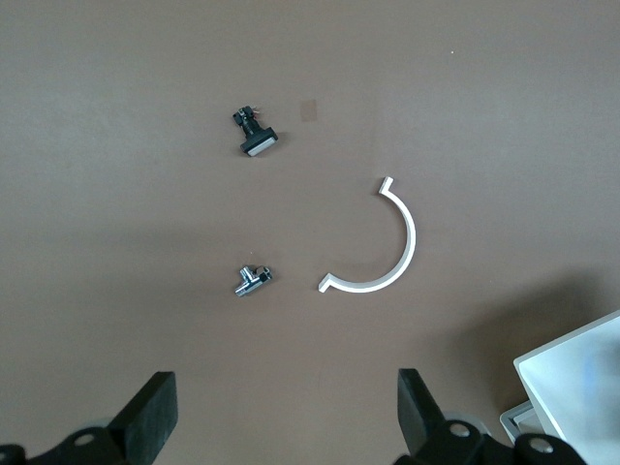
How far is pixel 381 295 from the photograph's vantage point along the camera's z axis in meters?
0.57

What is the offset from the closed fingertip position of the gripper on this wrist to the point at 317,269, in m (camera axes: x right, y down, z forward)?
(0.017, -0.012, 0.405)

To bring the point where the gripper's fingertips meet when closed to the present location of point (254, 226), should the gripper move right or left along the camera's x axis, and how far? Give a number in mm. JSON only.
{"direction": "left", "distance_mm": 77}

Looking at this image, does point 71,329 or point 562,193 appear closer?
point 562,193

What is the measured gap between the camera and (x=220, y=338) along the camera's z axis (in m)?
0.59

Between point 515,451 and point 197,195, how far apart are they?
52.2 cm

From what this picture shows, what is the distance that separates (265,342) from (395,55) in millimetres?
464

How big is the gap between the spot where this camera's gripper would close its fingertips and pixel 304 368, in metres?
0.46

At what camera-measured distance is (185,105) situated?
21.03 inches

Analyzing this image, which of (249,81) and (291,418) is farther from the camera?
(291,418)

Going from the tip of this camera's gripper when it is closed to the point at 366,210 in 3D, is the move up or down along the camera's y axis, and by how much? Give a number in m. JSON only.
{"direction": "up", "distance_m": 0.101}

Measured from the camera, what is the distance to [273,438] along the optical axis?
2.021ft

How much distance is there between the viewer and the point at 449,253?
56.2 centimetres

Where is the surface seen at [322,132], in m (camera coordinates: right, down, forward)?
(0.013, -0.150, 0.537)

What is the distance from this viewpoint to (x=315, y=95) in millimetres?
529

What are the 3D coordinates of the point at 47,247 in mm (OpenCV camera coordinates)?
(-406, 16, 570)

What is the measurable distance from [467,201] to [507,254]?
103 millimetres

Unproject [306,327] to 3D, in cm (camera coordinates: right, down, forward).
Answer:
(-1.0, 14.2, 58.5)

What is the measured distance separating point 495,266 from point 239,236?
0.39m

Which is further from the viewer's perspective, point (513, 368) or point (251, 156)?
point (513, 368)

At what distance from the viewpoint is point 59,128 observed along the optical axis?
542 mm

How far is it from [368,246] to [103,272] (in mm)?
409

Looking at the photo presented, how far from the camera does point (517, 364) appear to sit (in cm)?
42.7

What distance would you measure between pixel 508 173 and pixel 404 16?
10.43 inches

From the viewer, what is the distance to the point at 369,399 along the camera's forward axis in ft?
1.98
